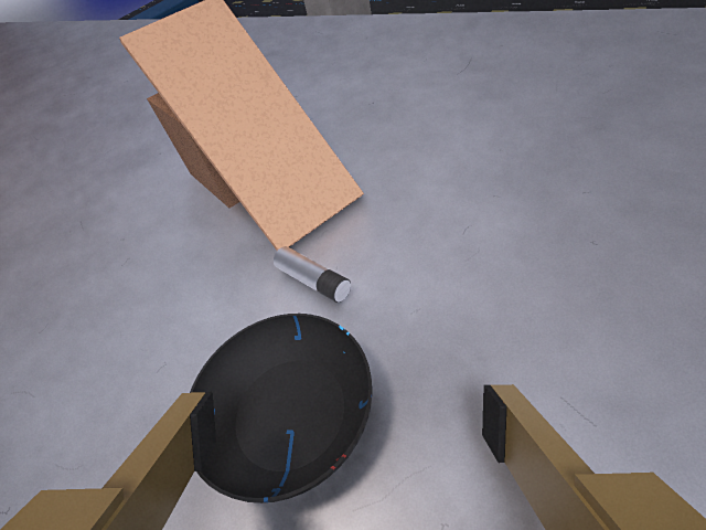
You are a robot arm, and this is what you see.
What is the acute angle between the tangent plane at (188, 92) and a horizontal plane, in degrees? 43°
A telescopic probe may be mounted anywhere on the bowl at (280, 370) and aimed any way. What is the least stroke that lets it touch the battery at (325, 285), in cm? 2.2cm
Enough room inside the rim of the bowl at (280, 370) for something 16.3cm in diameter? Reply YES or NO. NO
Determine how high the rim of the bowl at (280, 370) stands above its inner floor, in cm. 1.9cm
